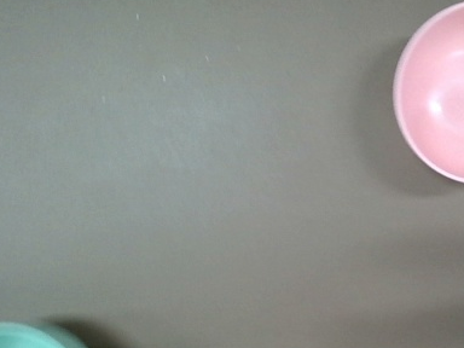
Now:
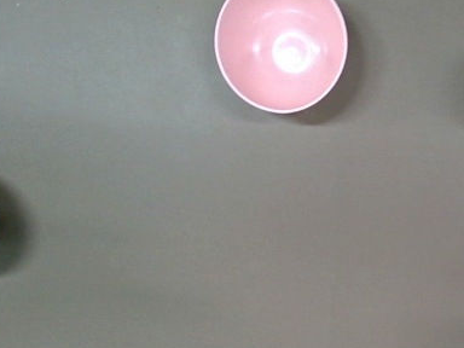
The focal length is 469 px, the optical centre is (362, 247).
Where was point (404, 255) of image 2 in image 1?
out of view
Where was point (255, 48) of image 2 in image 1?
[432, 104]
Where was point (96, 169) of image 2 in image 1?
[223, 290]
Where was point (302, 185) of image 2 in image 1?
out of view
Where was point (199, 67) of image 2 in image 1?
[349, 138]
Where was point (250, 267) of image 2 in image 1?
out of view
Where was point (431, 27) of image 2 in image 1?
out of view
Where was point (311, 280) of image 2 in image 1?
out of view
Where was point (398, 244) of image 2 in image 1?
out of view
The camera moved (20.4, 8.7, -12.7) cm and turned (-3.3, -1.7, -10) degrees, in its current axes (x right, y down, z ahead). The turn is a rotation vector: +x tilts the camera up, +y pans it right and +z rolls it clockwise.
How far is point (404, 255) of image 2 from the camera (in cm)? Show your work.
In image 1: out of view, so can't triangulate
Estimated depth ≈ 55.9 cm
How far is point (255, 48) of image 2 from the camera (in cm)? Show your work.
In image 1: (432, 104)
Lens distortion: small
With the camera's turn undone = (432, 104) rotated by (3.3, 1.7, 10) degrees = (474, 89)
Disparity in x = 474 − 255 = 219 px
Pixels from centre = 474 − 362 = 112 px
Depth = (focal length × move right − pixels from centre × move ahead) / disparity = (469 × 20.4 − 112 × (-12.7)) / 219 = (9567.6 − (-1422.4)) / 219 = 10990 / 219 = 50.2 cm
